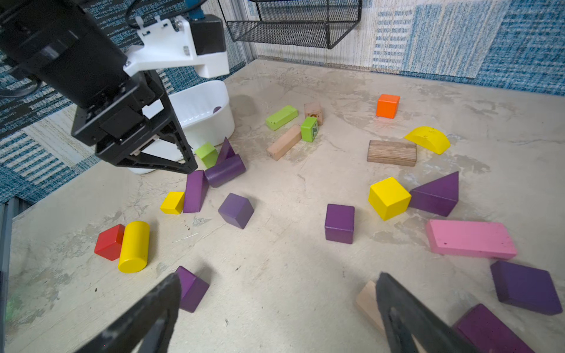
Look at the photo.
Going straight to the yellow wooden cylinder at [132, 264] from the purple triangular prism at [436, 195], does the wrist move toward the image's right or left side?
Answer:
left
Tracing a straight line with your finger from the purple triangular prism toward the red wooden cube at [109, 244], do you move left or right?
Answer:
left
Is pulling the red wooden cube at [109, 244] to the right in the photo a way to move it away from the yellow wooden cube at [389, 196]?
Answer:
no
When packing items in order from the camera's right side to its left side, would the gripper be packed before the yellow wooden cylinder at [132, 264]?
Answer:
yes
